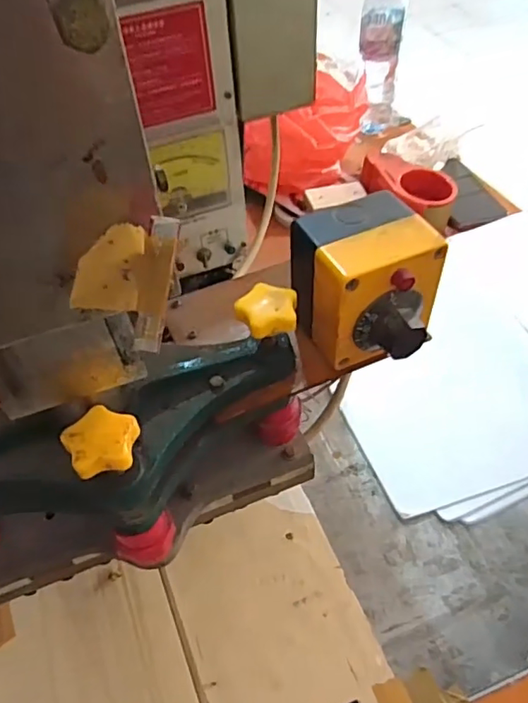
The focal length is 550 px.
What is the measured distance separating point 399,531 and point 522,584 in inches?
4.19

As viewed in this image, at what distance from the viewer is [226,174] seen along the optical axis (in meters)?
0.529

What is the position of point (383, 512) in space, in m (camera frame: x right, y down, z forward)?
(0.110, 0.150, 0.494)

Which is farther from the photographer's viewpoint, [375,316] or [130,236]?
[375,316]

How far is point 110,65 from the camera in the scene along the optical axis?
0.173 m

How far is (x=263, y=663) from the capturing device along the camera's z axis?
1.356 feet

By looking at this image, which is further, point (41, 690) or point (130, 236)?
point (41, 690)

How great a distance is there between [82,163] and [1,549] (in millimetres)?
280

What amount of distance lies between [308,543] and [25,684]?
25.6 cm

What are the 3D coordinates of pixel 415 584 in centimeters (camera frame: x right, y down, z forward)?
(12.8, 19.8, 44.8)

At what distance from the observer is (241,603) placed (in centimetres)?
44.4

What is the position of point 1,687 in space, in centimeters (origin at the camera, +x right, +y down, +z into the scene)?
(-20.9, 26.7, 40.6)

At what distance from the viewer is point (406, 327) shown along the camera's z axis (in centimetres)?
32.3

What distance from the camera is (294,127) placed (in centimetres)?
74.6

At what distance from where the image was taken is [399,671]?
406 mm

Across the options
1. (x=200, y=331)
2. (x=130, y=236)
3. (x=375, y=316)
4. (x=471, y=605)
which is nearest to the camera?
(x=130, y=236)

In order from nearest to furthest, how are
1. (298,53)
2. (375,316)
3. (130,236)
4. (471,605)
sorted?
(130,236), (375,316), (471,605), (298,53)

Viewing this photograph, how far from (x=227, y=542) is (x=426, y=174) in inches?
20.73

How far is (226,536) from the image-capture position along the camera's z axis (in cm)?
47.9

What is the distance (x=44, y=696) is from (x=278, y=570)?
0.688ft

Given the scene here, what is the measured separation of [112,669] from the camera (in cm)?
41.3

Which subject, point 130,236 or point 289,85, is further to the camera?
point 289,85

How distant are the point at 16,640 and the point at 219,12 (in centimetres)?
52.7
